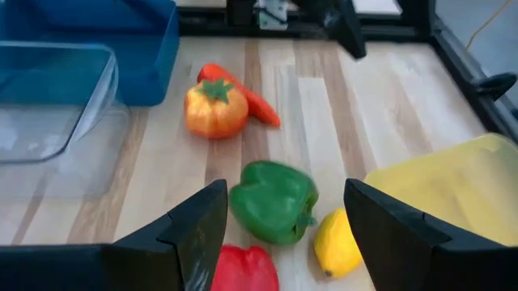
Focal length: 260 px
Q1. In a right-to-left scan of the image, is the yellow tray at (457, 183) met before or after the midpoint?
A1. before

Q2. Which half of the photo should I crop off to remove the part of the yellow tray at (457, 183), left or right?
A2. right

